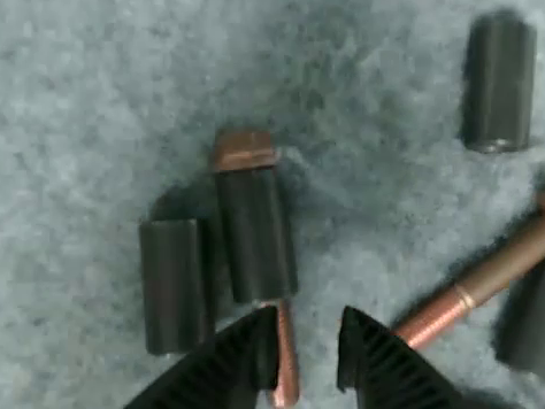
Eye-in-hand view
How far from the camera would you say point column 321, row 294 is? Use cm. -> about 14.0 cm
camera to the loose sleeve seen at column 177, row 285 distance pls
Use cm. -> about 12.7 cm
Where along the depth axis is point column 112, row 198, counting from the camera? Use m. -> about 0.138 m
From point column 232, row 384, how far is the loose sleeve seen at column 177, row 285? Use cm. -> about 3.5 cm
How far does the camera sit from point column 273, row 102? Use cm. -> about 14.1 cm
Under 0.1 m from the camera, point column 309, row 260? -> no
